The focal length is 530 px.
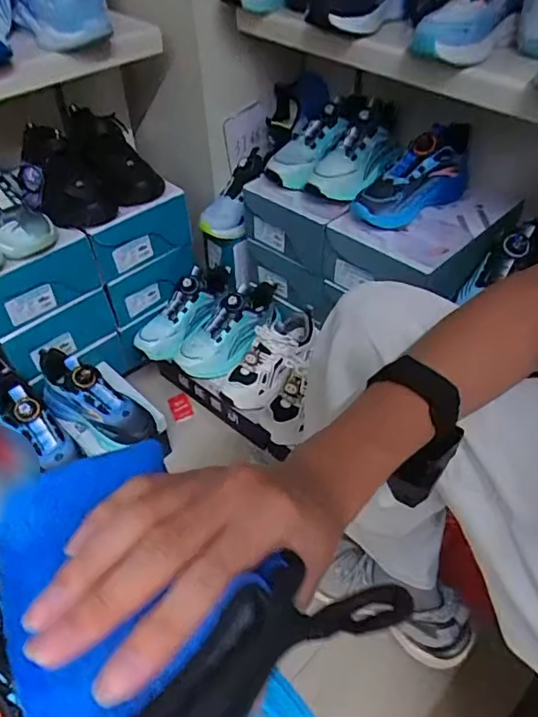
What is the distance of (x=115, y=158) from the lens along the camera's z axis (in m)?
0.939

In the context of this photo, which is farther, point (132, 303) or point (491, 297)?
point (132, 303)

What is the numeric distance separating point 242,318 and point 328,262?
7.94 inches

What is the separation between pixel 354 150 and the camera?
36.92 inches

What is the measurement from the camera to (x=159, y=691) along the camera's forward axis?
166 mm

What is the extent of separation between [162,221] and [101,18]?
344 millimetres

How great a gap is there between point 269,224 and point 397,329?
65.8 centimetres

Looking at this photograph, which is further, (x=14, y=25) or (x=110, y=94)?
(x=110, y=94)

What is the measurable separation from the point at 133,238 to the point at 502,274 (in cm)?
65.9

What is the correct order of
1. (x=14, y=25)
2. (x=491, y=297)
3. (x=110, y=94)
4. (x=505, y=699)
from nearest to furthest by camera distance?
(x=491, y=297) < (x=505, y=699) < (x=14, y=25) < (x=110, y=94)

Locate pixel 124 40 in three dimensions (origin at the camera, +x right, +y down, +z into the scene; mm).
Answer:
(-296, -653, 1079)

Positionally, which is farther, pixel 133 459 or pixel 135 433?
pixel 135 433

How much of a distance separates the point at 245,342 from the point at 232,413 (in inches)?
5.73

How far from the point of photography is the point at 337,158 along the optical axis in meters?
0.932

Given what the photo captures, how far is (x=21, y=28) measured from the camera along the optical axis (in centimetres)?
88.2

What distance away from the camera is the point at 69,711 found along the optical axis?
0.542 feet

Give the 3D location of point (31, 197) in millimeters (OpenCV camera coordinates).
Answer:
(-430, -291, 952)

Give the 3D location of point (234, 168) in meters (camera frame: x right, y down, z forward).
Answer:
(-0.076, -0.423, 1.168)

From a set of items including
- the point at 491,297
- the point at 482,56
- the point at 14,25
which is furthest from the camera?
the point at 14,25

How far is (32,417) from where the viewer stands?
0.861 meters

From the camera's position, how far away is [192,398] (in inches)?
45.27

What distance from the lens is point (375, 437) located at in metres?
0.328

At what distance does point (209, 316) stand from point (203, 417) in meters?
0.220
